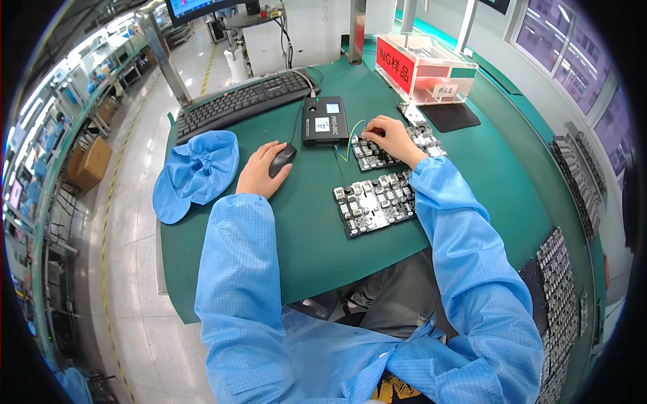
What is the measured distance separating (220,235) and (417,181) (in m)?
0.35

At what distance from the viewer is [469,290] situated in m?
0.24

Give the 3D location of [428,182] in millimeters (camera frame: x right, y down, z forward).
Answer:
(185, -32, 329)

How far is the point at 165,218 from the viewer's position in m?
0.38

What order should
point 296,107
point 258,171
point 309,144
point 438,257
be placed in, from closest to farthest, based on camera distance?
point 438,257, point 258,171, point 309,144, point 296,107

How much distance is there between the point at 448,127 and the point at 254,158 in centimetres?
53.8

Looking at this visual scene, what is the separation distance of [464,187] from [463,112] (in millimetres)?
403

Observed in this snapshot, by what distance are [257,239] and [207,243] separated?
0.321ft

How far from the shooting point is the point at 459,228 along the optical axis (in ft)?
0.98

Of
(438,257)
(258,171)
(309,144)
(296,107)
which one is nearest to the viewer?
(438,257)

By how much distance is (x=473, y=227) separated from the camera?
0.938 ft

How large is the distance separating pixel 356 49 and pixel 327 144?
43.6 centimetres

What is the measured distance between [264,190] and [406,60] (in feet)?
1.65

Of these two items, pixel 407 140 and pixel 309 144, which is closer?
pixel 407 140

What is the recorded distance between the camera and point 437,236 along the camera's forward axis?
32.3cm

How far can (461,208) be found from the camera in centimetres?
30.7

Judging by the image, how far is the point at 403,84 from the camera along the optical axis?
51.1 centimetres

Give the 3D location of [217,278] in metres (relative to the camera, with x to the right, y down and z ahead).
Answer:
(-0.164, 0.122, 0.280)

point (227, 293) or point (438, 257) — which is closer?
point (227, 293)

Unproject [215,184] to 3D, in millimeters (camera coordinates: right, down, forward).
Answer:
(-219, -33, 388)

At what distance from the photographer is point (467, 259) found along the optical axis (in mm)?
262

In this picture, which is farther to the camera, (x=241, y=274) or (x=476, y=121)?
(x=476, y=121)

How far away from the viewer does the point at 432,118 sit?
1.722 ft
